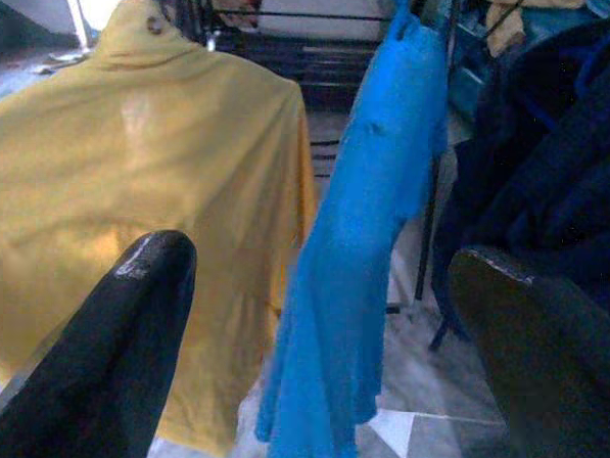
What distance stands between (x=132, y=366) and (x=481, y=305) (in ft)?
0.225

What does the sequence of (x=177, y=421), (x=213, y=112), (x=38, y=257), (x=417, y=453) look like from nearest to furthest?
1. (x=38, y=257)
2. (x=213, y=112)
3. (x=177, y=421)
4. (x=417, y=453)

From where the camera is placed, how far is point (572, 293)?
0.237 ft

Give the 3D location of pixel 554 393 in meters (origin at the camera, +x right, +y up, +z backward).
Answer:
(0.041, -0.027, -0.068)

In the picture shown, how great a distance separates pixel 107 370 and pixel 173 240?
0.036m

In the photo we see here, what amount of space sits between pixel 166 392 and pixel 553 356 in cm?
7.2

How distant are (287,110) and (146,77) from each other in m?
0.141

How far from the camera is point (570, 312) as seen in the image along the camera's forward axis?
0.068 m

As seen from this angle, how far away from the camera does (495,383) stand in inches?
3.32

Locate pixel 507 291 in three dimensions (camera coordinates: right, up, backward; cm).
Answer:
(3.9, -1.2, -8.0)

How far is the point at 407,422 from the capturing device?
811mm

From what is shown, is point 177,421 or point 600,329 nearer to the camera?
point 600,329

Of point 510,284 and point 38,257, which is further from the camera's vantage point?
point 38,257

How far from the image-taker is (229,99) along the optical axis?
1.115ft

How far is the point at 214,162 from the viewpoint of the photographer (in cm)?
33.8

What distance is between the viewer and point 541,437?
70 mm

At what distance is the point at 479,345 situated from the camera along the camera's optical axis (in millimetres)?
91

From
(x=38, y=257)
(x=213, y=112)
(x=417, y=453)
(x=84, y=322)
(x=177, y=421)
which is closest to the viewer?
(x=84, y=322)

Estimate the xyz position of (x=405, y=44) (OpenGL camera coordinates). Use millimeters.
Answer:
(75, 138, -311)

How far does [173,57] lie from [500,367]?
0.973ft

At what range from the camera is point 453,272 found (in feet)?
0.329

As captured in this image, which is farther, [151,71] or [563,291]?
[151,71]

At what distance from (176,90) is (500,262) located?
11.22 inches
